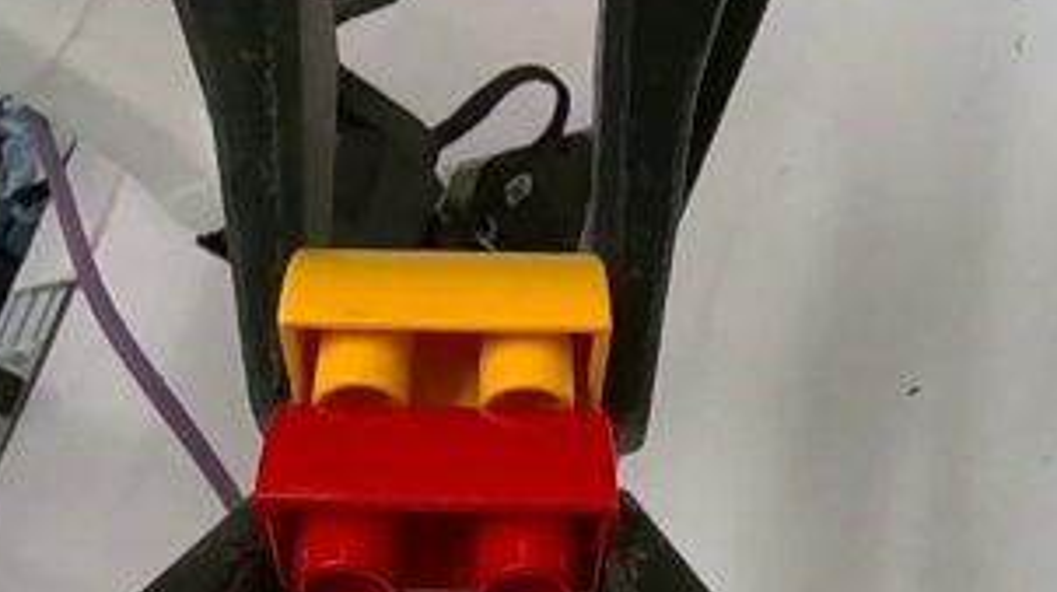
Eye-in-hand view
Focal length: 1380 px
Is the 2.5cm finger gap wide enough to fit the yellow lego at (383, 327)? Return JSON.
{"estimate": true}
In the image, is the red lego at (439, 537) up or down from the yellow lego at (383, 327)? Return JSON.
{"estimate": "down"}
